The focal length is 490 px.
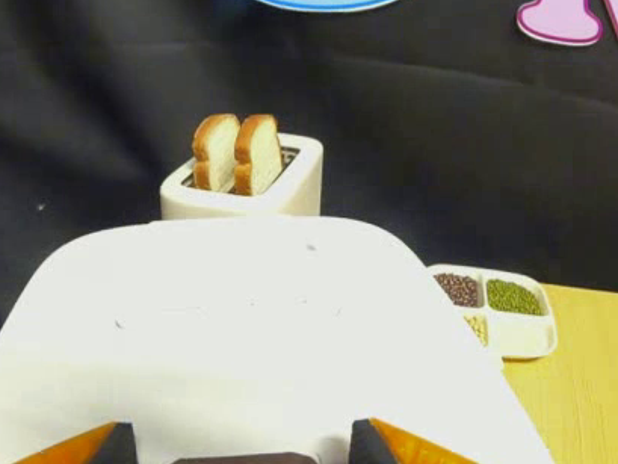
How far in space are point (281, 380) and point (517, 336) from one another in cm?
37.7

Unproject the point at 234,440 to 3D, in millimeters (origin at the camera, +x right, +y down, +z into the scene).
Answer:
(-25, 88, 163)

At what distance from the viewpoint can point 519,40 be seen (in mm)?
512

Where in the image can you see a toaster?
(239, 185)

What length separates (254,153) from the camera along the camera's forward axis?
0.425 meters

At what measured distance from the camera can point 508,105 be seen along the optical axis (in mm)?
553

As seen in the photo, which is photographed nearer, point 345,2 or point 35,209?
point 345,2

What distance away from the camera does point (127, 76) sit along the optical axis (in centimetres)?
60.7

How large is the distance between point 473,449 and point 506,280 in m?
0.459

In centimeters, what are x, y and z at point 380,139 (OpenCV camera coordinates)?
(9.4, -13.3, 60.8)

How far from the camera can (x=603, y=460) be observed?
1.062ft

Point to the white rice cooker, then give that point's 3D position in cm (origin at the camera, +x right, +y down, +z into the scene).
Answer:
(234,358), at (-3.1, 6.3, 20.2)

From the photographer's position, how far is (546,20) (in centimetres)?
49.3

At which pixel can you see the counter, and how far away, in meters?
(612, 419), 0.368 meters

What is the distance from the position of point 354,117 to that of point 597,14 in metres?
0.370

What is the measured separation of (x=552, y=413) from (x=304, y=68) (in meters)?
0.521

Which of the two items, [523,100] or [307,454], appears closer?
[307,454]

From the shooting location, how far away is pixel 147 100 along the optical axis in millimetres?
621

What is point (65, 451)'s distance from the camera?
11.5 cm

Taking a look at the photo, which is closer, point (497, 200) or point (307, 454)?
point (307, 454)
